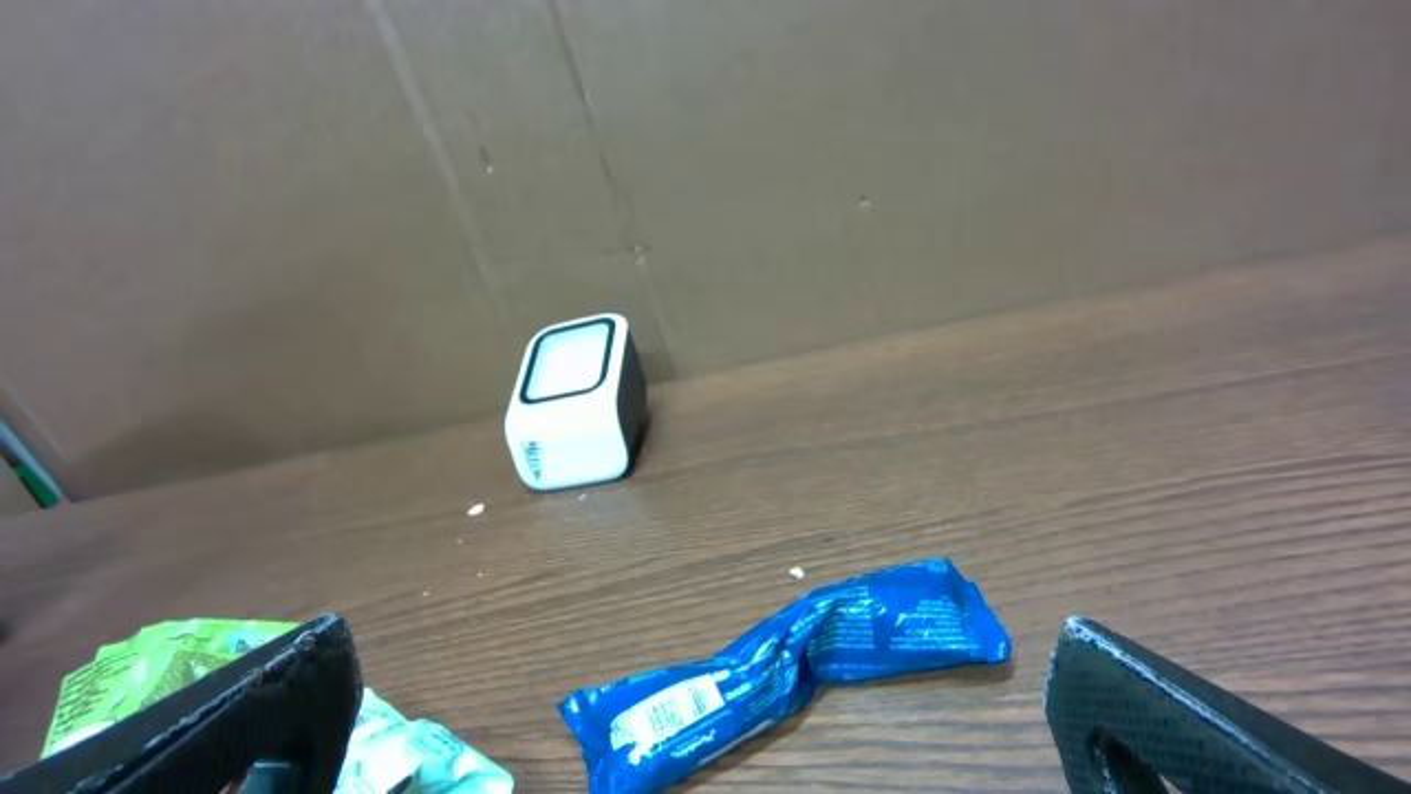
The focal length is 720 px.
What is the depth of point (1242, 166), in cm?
52.1
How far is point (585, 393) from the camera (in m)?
0.525
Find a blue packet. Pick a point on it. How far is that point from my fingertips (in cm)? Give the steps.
Where the fingertips would meet: at (697, 656), depth ≈ 9.5 cm
Blue packet: at (898, 620), depth ≈ 29.8 cm
Ahead = object depth - fingertip depth = 29.8 - 9.5 = 20.3 cm
Right of the fingertips ≈ 8.3 cm
Down from the fingertips ≈ 6.0 cm
Distance = sqrt(ahead^2 + right^2 + down^2) = sqrt(20.3^2 + 8.3^2 + 6.0^2) = 22.7 cm
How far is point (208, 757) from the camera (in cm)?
6.8
